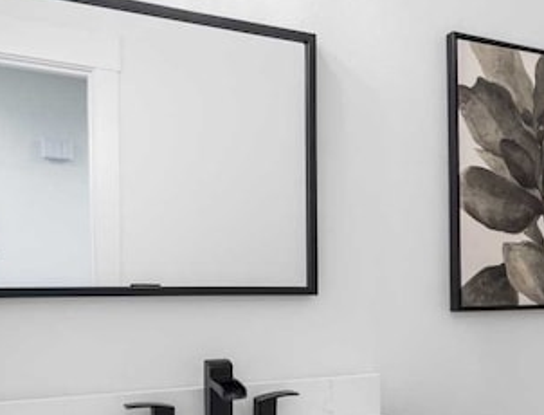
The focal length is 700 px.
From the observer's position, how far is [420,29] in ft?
6.26

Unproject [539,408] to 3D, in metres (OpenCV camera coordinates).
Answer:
(0.75, 0.57, 2.12)

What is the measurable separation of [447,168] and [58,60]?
108cm

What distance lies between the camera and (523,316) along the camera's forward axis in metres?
2.09

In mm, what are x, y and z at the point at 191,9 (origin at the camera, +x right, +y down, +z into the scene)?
(-184, -450, 1567)

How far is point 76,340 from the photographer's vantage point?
4.58 ft

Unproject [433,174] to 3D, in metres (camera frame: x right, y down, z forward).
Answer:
(0.42, -0.09, 1.92)

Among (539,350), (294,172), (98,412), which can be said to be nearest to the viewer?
(98,412)

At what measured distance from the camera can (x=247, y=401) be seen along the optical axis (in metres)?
1.57

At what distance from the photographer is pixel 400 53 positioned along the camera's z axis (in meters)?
1.87

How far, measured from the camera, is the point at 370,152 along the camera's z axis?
181 centimetres

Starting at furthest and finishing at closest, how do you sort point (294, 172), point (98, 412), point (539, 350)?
1. point (539, 350)
2. point (294, 172)
3. point (98, 412)

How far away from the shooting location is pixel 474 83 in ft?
6.47

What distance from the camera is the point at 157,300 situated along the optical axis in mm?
1494

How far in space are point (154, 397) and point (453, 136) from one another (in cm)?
105

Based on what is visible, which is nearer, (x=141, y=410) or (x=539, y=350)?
(x=141, y=410)

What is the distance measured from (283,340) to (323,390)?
15 centimetres

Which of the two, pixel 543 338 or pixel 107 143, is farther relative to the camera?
pixel 543 338

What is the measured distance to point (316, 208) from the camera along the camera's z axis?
5.54 feet

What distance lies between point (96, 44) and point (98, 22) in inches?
1.8

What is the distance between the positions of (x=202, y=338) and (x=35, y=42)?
0.73 m

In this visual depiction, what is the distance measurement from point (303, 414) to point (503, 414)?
0.70 meters
